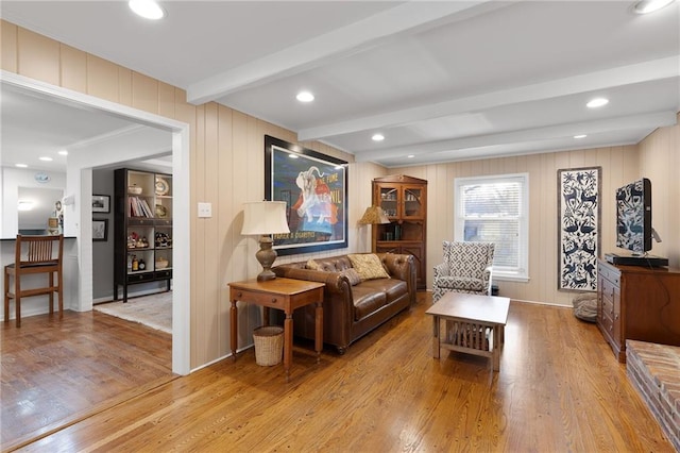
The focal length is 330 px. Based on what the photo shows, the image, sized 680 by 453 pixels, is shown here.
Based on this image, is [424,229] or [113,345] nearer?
[113,345]

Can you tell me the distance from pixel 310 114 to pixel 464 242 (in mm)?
3162

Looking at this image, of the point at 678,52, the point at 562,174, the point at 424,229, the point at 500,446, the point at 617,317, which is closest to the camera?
the point at 500,446

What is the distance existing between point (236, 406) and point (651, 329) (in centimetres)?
346

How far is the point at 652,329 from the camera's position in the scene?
285cm

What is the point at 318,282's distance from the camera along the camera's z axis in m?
3.11

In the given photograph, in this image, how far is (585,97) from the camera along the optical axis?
283 centimetres

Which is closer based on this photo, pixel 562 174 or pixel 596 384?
pixel 596 384

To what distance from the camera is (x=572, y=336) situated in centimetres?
359

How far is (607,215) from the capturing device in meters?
4.64

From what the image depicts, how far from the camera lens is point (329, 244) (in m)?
4.59

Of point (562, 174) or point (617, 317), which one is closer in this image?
point (617, 317)

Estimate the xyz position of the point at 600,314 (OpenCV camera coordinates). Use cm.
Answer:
(293, 99, 372)

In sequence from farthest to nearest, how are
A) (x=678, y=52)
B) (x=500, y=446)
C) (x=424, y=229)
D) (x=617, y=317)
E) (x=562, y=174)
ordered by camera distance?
1. (x=424, y=229)
2. (x=562, y=174)
3. (x=617, y=317)
4. (x=678, y=52)
5. (x=500, y=446)

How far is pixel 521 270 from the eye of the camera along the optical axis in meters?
5.23

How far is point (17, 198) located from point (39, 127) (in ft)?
13.0

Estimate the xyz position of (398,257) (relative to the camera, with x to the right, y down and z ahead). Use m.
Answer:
(0.86, 0.46, 4.80)

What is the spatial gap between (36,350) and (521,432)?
4.19 meters

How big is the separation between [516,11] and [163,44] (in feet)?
6.79

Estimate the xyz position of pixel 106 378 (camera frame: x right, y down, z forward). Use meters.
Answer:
(-1.86, 1.21, 2.64)

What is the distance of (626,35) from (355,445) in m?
2.88

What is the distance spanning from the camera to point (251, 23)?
1.88m

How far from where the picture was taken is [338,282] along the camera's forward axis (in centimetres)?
307
